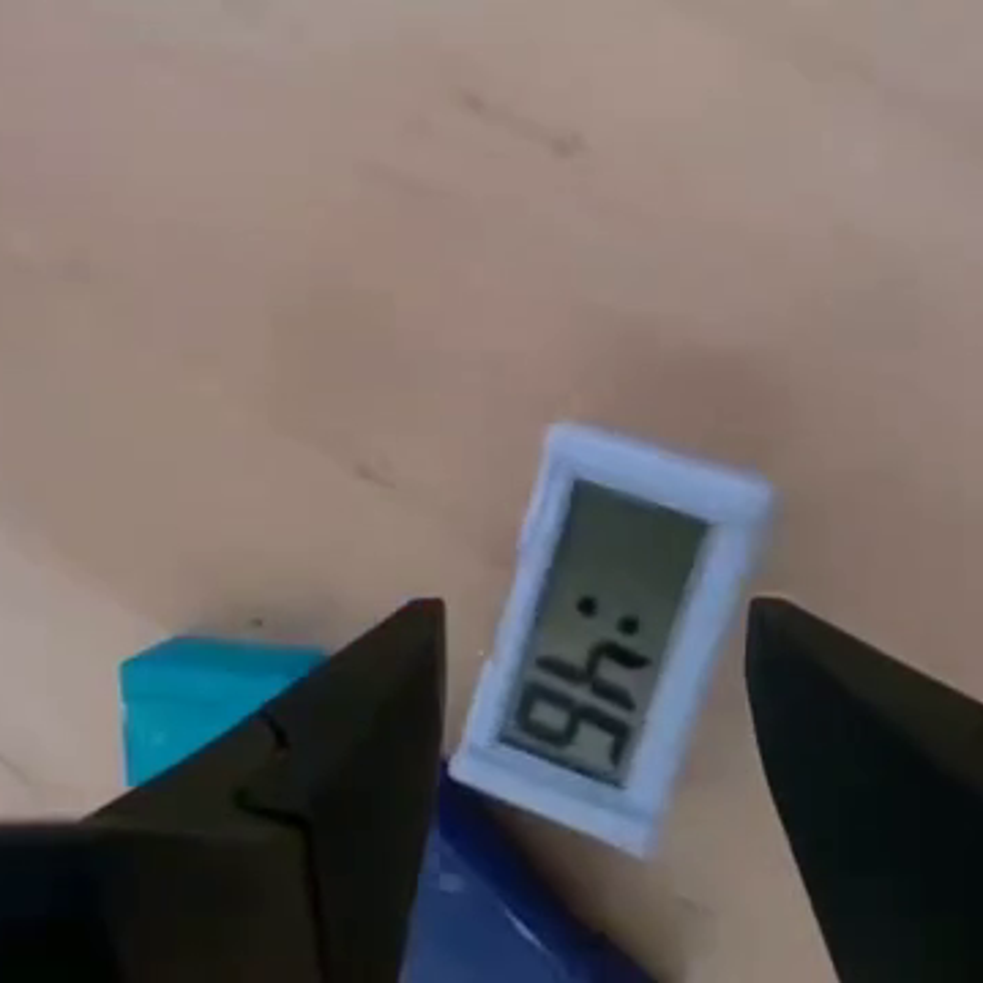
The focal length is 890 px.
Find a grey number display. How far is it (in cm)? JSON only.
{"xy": [615, 651], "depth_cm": 14.2}
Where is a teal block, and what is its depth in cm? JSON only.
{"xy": [211, 703], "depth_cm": 15.7}
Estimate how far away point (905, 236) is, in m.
0.13
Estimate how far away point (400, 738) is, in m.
0.08
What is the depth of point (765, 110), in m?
0.14
